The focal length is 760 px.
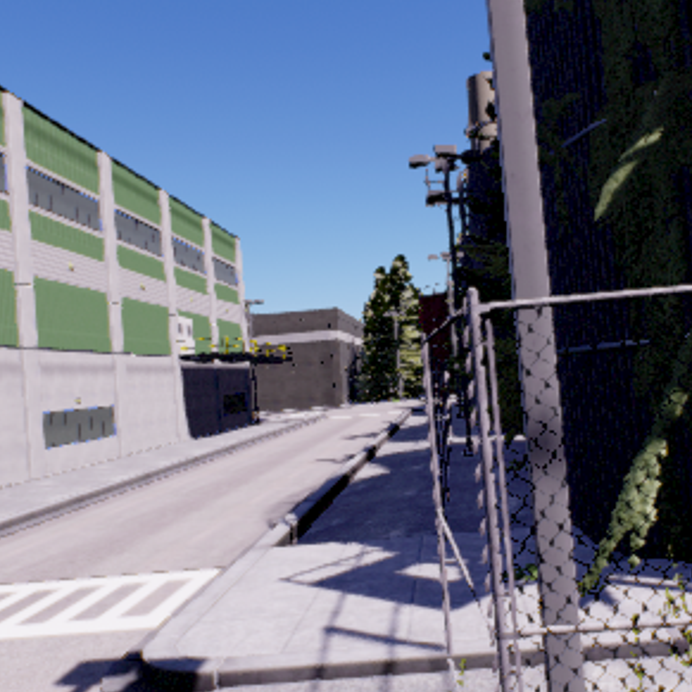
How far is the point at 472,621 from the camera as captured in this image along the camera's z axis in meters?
7.88

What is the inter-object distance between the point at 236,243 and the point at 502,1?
196ft

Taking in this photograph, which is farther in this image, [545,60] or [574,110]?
[545,60]

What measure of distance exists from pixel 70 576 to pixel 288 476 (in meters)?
11.7

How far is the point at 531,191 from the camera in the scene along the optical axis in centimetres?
391

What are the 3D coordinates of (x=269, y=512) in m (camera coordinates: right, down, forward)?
(-1.67, 3.88, 17.98)

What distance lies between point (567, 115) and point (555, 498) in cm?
876

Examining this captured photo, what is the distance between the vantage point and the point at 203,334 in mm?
52780

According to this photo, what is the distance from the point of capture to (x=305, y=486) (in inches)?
865

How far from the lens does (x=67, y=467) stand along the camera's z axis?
33.5 m

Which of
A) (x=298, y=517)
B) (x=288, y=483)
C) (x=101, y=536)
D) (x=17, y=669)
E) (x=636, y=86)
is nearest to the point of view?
(x=17, y=669)

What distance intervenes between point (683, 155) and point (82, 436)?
103 ft

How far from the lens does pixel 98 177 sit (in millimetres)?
38923

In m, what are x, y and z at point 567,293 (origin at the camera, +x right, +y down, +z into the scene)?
(3.49, -0.81, 11.54)

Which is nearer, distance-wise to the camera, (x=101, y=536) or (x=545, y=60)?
(x=545, y=60)

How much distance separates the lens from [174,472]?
95.4 ft

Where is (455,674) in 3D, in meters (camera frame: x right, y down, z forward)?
(1.00, 2.90, 6.65)

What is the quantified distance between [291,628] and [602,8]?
8828mm

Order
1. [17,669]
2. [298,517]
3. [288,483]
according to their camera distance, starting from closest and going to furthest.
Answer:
[17,669] → [298,517] → [288,483]

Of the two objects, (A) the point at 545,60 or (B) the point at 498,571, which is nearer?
(B) the point at 498,571

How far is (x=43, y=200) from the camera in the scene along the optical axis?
111 feet

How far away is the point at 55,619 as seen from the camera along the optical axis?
425 inches

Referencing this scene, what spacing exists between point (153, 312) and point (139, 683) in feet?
124
